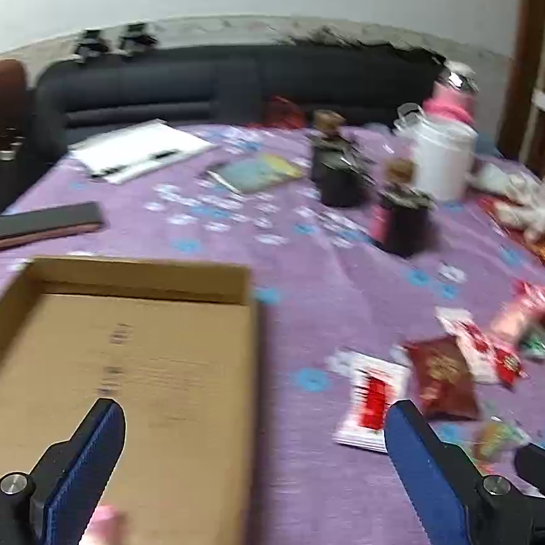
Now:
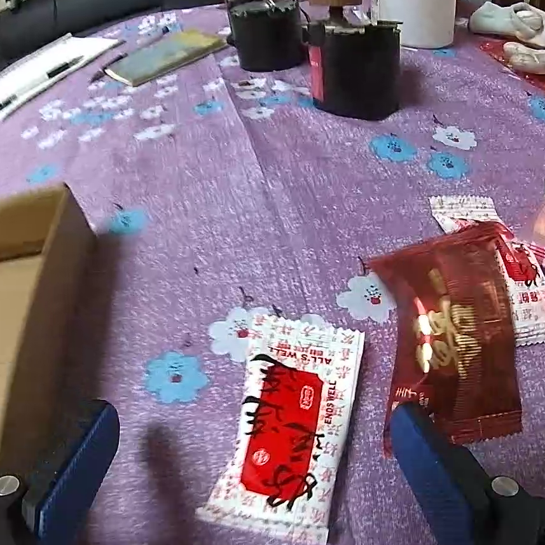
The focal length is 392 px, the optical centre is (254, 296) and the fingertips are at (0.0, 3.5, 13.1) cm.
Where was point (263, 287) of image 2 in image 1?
[352, 342]
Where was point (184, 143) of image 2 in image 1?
[295, 252]
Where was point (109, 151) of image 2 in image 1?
[242, 245]
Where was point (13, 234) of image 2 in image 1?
[194, 286]
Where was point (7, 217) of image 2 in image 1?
[198, 273]
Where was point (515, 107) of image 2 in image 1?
[493, 255]
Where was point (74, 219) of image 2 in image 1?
[251, 288]
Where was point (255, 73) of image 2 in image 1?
[328, 207]
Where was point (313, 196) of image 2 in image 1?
[375, 299]
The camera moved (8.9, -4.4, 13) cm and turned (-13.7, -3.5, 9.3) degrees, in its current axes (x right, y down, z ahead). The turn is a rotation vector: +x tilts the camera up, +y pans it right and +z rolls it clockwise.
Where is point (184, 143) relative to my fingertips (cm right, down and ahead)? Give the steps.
Match in image 1: (295, 252)
Lens distortion: large, but it has little effect on this depth
Without the rotation = (295, 252) rotated by (13.7, 3.5, -9.3) degrees = (306, 143)
Parallax in x = 306 - 184 = 122 px
Pixels from centre = 306 - 254 = 52 px
Depth = (focal length * move right - pixels from centre * move ahead) / parallax = (392 * 8.9 - 52 * 13) / 122 = (3488.8 - 676) / 122 = 2812.8 / 122 = 23.1 cm
Right of the camera ≈ -4.4 cm
Down from the camera ≈ -9.6 cm
Offset = (right, down, depth) - fingertips = (-4.4, -9.6, 23.1) - (0.0, 3.5, 13.1) = (-4.4, -13.1, 10.0) cm
Is that point where the fingertips would close? no
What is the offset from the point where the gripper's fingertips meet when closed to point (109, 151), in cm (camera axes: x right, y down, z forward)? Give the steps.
Match in image 1: (242, 245)
Lens distortion: too large to triangulate
Depth ≈ 23.5 cm
Right of the camera ≈ -9.7 cm
Down from the camera ≈ -9.6 cm
Offset = (right, down, depth) - fingertips = (-9.7, -9.6, 23.5) - (0.0, 3.5, 13.1) = (-9.7, -13.1, 10.4) cm
Is that point where the fingertips would close? no
